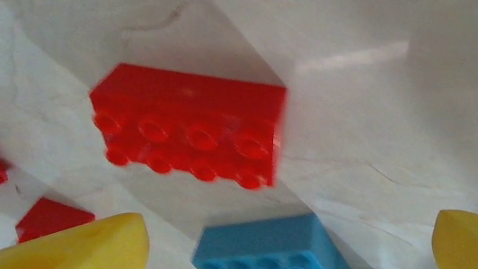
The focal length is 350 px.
1. If the red two-row brick at column 189, row 122 were turned to face toward the blue studded brick at column 269, row 257, which way would it face in the image, left or right?
right
2. If this image loads line by line from the top down, which of the red two-row brick at column 189, row 122 or the blue studded brick at column 269, row 257 appears on screen first?
the red two-row brick
3. If the red two-row brick at column 189, row 122 started tipping sideways toward the blue studded brick at column 269, row 257, which side of the red two-row brick at column 189, row 122, left or right as the camera sees it, would need a brace?
right
4. If the photo were read like a map with north at the top, which of the red two-row brick at column 189, row 122 or the blue studded brick at column 269, row 257 would be further south?
the blue studded brick
